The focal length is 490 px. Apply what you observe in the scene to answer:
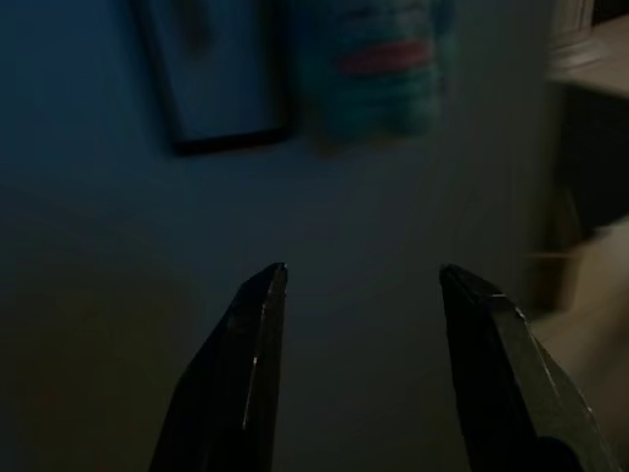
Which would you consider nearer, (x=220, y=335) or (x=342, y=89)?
(x=220, y=335)

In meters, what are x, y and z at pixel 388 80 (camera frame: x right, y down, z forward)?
(0.034, -0.072, 0.223)

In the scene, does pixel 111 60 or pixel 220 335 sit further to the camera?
pixel 111 60

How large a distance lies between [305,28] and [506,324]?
7.02 inches

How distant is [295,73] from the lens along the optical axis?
230 mm

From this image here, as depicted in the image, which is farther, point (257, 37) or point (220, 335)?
point (257, 37)

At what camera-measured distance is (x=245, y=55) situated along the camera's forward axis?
8.73 inches

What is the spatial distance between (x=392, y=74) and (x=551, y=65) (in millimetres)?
153

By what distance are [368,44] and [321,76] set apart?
0.026 m

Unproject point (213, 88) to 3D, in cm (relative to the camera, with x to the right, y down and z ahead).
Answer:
(-4.8, -6.9, 22.7)

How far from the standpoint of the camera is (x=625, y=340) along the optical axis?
89.2 centimetres

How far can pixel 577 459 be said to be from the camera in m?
0.062

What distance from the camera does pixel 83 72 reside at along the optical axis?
209 mm

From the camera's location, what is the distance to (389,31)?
21.1cm

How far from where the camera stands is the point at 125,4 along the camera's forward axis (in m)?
0.202

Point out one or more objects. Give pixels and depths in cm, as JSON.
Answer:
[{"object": "plush", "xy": [376, 45], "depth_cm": 21.4}, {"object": "black tag", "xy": [223, 62], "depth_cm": 22.2}]

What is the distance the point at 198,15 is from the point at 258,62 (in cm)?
3.3

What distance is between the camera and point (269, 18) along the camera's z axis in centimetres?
21.5
